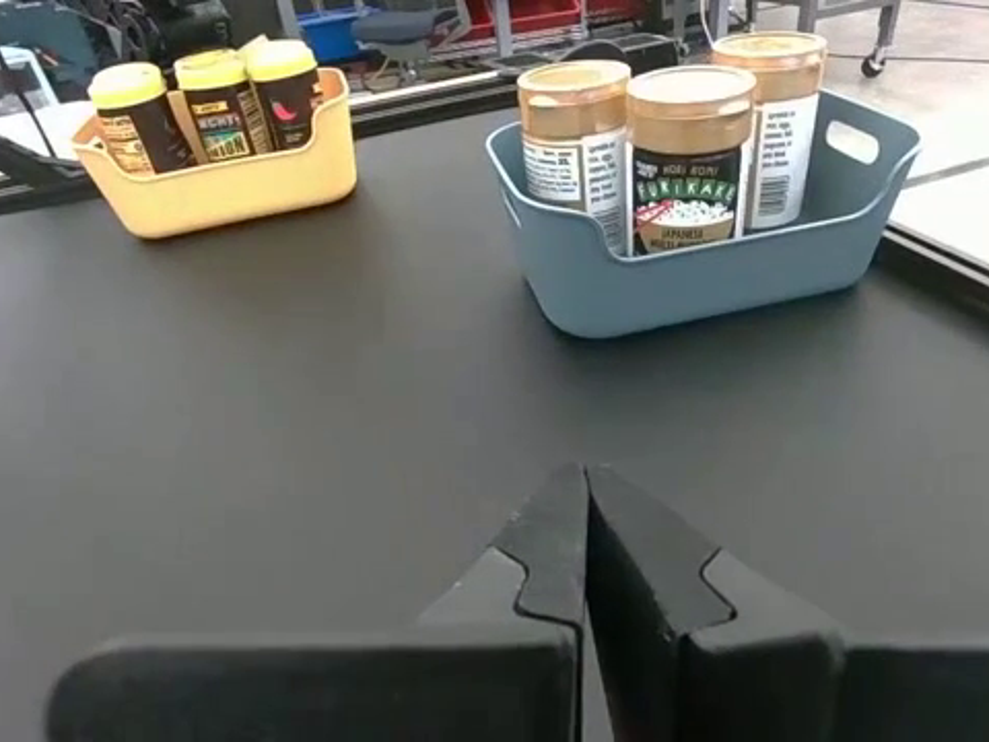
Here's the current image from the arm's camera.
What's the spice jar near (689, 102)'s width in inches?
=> 2.1
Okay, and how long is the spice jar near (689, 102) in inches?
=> 3.3
